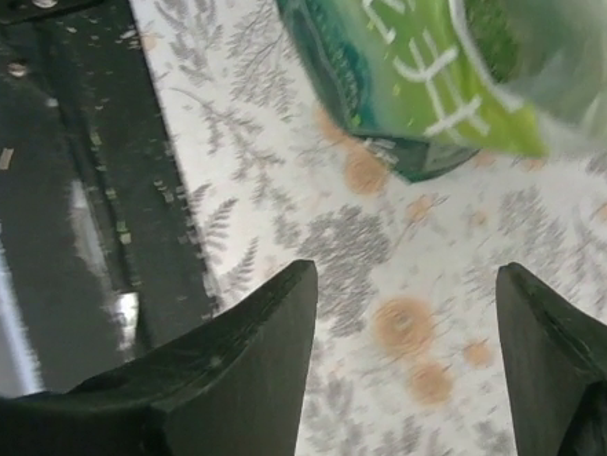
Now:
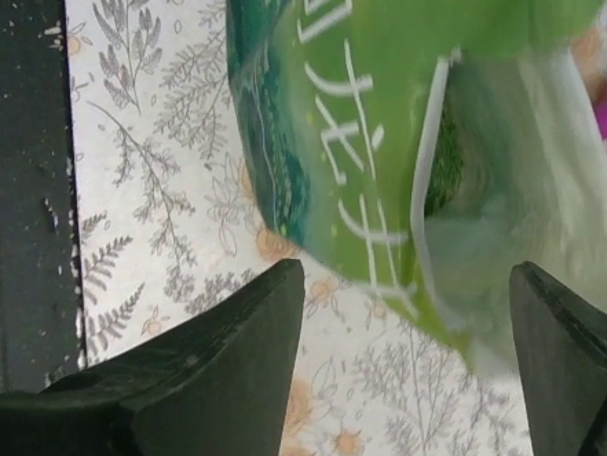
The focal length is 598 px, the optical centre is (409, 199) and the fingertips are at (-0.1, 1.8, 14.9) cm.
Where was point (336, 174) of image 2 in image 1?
[385, 34]
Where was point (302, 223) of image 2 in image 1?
[370, 103]
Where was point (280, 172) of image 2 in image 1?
[341, 70]
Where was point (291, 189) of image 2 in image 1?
[354, 79]
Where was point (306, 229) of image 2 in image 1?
[374, 105]
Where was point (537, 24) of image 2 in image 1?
out of view
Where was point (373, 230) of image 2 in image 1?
[428, 66]
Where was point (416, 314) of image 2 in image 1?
[487, 128]
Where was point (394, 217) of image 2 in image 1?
[441, 37]
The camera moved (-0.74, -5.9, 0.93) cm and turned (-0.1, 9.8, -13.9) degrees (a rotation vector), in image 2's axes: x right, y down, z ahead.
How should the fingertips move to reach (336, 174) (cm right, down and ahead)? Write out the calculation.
Match in image 1: (385, 34)
Lens distortion: small
With the camera's turn undone = (385, 34) rotated by (0.1, -9.8, 13.9) degrees = (323, 17)
Shift in y = 17 - 174 = -157 px
Pixels from centre = 17 - 199 = -182 px
Depth = (focal length * move down - pixels from centre * move ahead) / shift = (598 * (-5.9) - (-182) * 0.93) / (-157) = (-3528.2 - (-169.26)) / (-157) = -3358.94 / (-157) = 21.4 cm
Right of the camera = (x - centre x) * depth / focal length = (336 - 409) * 21.4 / 598 = -2.6 cm
Down from the camera = (y - centre y) * depth / focal length = (174 - 199) * 21.4 / 598 = -0.9 cm
Offset = (right, down, depth) - fingertips = (-2.6, -0.9, 21.4) - (-0.1, 1.8, 14.9) = (-2.5, -2.7, 6.5) cm
Would closing now pinch that exact spot? no
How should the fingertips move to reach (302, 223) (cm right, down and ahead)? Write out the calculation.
Match in image 1: (370, 103)
Lens distortion: small
With the camera's turn undone = (370, 103) rotated by (0.1, -9.8, 13.9) degrees = (291, 80)
Shift in y = 80 - 223 = -143 px
Pixels from centre = 80 - 199 = -119 px
Depth = (focal length * move down - pixels from centre * move ahead) / shift = (598 * (-5.9) - (-119) * 0.93) / (-143) = (-3528.2 - (-110.67)) / (-143) = -3417.53 / (-143) = 23.9 cm
Right of the camera = (x - centre x) * depth / focal length = (302 - 409) * 23.9 / 598 = -4.3 cm
Down from the camera = (y - centre y) * depth / focal length = (223 - 199) * 23.9 / 598 = 1.0 cm
Offset = (right, down, depth) - fingertips = (-4.3, 1.0, 23.9) - (-0.1, 1.8, 14.9) = (-4.2, -0.8, 9.0) cm
Would closing now pinch that exact spot? no
